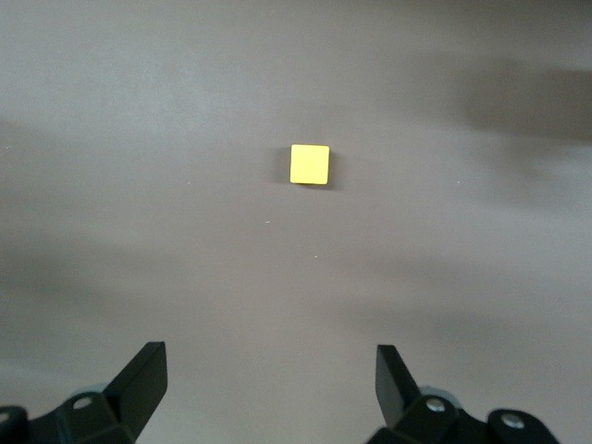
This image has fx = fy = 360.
Operator: In the wrist-mounted camera's frame, is an up or a down shift needed to point at the block @ x=309, y=165?
Robot: up
Operator: The block @ x=309, y=165 left of the gripper? Yes or no?
Robot: no
Operator: How far is the block @ x=309, y=165 beyond where the jaws currently end, along the gripper axis in meters? Leave out the unit.
Robot: 0.32
